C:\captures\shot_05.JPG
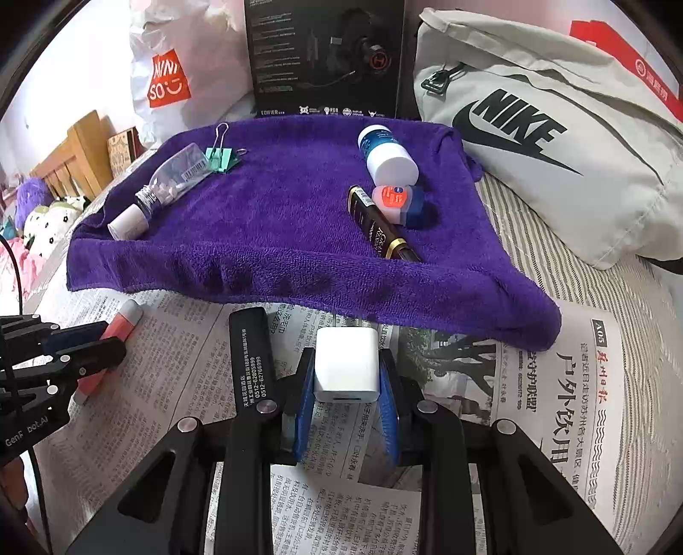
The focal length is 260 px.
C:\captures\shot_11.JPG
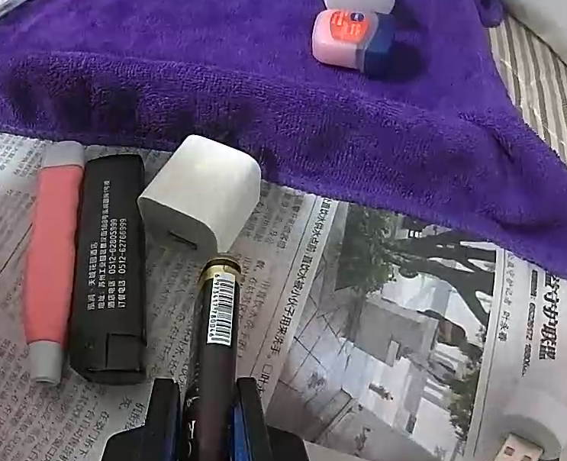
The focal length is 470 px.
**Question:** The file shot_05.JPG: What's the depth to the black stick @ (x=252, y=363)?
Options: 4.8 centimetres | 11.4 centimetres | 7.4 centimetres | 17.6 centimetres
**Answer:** 11.4 centimetres

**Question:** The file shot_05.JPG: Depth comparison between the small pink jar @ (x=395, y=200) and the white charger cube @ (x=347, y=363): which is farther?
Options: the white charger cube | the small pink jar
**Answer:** the small pink jar

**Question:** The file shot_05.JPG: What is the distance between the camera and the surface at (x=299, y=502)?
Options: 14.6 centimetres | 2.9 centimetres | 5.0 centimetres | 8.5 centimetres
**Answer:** 8.5 centimetres

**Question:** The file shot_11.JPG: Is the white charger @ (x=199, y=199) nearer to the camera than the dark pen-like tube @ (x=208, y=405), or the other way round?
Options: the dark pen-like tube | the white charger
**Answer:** the dark pen-like tube

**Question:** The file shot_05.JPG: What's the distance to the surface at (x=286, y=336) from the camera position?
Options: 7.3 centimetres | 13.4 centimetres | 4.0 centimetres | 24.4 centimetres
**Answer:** 13.4 centimetres

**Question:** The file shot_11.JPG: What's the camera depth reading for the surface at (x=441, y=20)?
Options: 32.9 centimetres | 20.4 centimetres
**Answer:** 20.4 centimetres

